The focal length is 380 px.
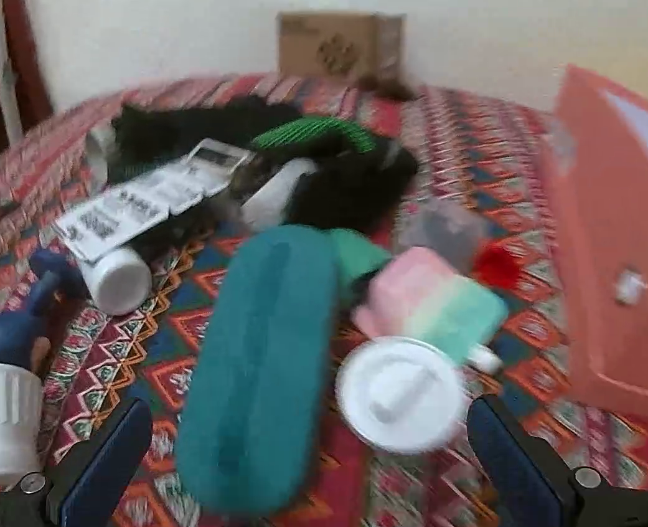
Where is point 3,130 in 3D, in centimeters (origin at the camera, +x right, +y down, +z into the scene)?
(-70.1, -31.4, 58.8)

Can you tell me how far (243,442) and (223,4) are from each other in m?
0.659

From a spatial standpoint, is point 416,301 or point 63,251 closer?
point 416,301

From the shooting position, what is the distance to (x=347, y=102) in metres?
0.474

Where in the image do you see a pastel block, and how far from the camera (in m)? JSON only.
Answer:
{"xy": [431, 298], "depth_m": 0.215}

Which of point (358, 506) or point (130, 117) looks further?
point (130, 117)

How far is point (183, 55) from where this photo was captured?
1.952 feet

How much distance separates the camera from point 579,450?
0.155 meters

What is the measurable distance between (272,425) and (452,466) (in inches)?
3.57

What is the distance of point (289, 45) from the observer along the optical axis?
0.512 meters

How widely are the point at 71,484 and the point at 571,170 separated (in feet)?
1.219

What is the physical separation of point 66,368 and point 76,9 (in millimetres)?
746

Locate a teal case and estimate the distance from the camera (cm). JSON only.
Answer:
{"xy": [260, 367], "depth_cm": 14.7}

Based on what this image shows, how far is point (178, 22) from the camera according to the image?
1.805ft

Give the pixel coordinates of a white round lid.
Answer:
(400, 395)

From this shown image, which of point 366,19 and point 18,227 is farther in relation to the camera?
point 366,19

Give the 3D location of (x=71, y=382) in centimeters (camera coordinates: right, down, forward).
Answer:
(-15.2, 6.9, 18.6)

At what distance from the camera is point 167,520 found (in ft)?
0.442

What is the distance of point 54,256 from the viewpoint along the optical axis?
0.212 meters

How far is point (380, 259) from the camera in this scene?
0.793 feet
